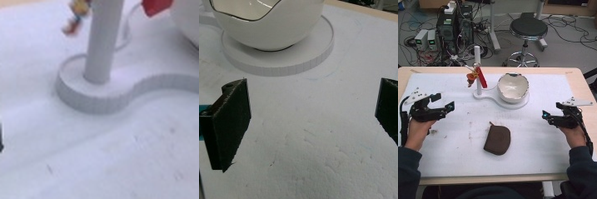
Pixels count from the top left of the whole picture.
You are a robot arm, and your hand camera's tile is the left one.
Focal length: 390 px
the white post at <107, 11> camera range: 25.7 centimeters
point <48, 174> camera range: 23.7 centimeters
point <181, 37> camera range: 36.6 centimeters
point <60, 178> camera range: 23.7 centimeters
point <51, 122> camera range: 27.2 centimeters
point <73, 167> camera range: 24.5 centimeters
